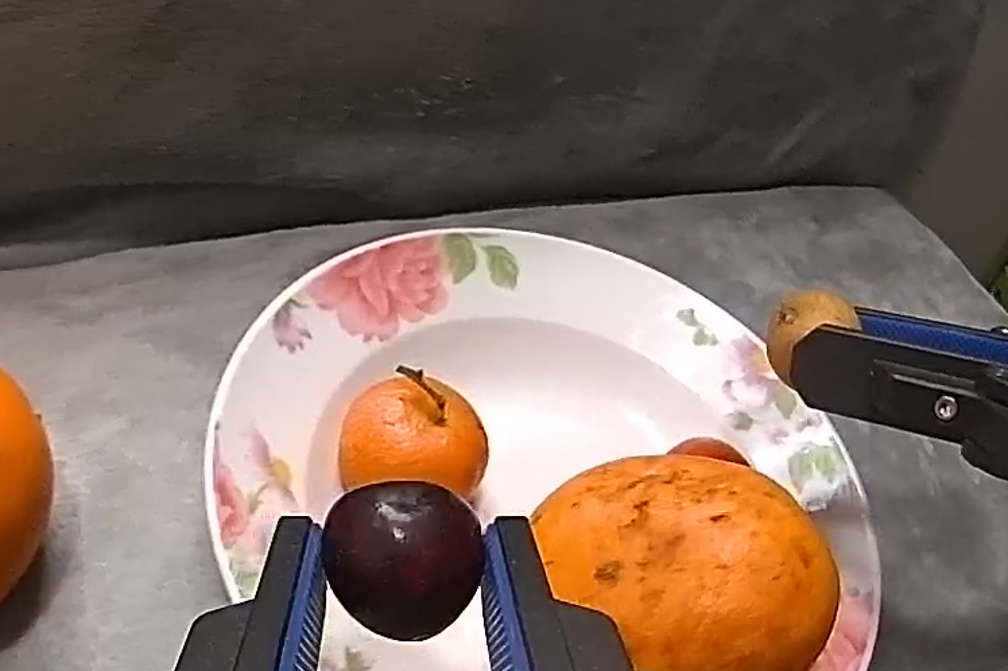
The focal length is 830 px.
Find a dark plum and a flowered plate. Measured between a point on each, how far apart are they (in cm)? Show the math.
Dark plum: pixel (400, 542), depth ≈ 11.1 cm
Flowered plate: pixel (580, 353), depth ≈ 25.4 cm
Difference in the image plane ≈ 5.9 cm
Depth difference = 25.4 - 11.1 = 14.3 cm
Total distance = √(difference in the image plane² + depth difference²) = √(5.9² + 14.3²) = 15.5 cm
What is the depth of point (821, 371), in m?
0.17
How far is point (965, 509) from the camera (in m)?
0.25
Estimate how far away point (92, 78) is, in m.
0.22
